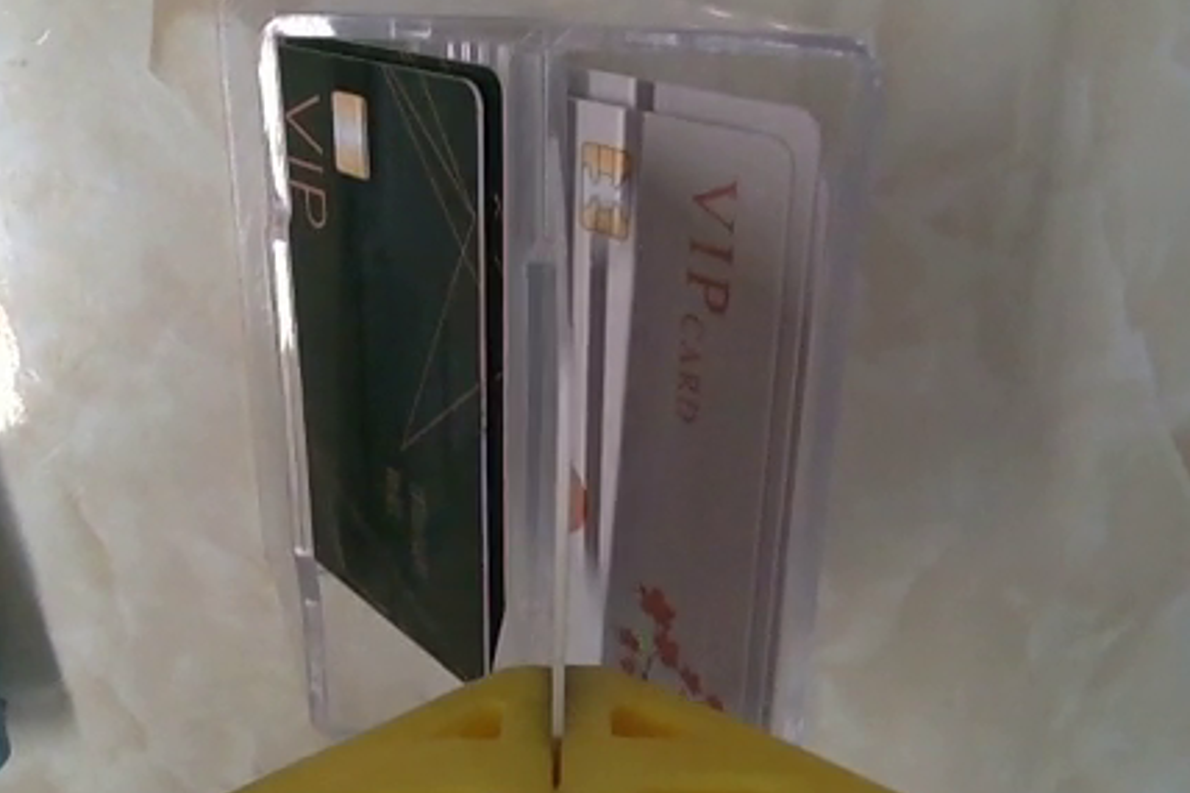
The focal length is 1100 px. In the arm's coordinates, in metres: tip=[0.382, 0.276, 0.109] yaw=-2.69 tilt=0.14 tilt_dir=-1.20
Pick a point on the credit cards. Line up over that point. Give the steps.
Credit cards: at (396, 360)
Going straight down, the gripper lands at: (552, 465)
Error right in the picture ~ -0.021 m
Error up in the picture ~ 0.010 m
Picture right, in the arm's axes = (cos(yaw), sin(yaw)) = (cos(-2.69), sin(-2.69)) = (-0.900, -0.436)
Picture up, in the arm's axes = (-sin(yaw), cos(yaw)) = (0.436, -0.900)
Move = error right * picture right + error up * picture up = -0.021 * (-0.900, -0.436) + 0.010 * (0.436, -0.900) = (0.023, 0.000) m
Goal = tip + move = (0.382, 0.276) + (0.023, 0.000) = (0.405, 0.276) m
Length of the move = sqrt(0.023**2 + 0.000**2) = 0.023 m
Lined up to begin with (within 0.02 m)? 0.023 >= 0.02, so no
